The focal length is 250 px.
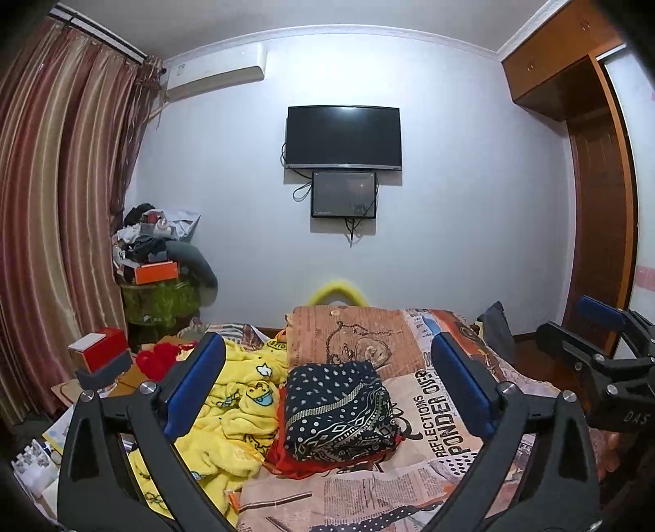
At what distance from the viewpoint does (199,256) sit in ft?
4.74

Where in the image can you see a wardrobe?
[598,213]

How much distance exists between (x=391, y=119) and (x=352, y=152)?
34.2 centimetres

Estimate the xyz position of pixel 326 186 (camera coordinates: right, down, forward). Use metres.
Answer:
(-0.010, -0.456, 1.438)

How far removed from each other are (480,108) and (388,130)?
2.713 feet

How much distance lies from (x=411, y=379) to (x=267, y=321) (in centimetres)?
126.8

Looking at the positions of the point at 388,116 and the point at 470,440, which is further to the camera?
the point at 388,116

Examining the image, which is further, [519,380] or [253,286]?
[253,286]

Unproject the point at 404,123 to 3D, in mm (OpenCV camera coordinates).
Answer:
(498, -916, 1406)

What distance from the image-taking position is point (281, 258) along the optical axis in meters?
1.60

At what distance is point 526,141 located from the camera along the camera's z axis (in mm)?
1355

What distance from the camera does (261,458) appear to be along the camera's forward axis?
350mm

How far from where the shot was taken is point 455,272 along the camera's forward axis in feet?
5.09

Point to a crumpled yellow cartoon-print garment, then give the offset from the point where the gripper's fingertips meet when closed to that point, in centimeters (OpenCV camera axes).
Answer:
(233, 413), offset (-19.2, 27.0, 29.0)

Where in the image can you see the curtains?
(53,205)

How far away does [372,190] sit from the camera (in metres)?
1.43

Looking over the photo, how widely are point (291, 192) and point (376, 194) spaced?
53.0cm

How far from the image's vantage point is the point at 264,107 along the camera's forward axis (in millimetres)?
1429

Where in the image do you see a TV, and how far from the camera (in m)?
(344, 137), 1.379 m

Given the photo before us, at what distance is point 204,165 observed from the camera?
4.970ft

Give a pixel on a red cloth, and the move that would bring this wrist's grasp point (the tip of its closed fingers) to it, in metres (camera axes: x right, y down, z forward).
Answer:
(295, 463), offset (-0.056, 0.304, 0.197)

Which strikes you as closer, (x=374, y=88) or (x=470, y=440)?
(x=470, y=440)

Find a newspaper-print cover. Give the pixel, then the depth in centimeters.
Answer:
[434, 413], 42.1 centimeters
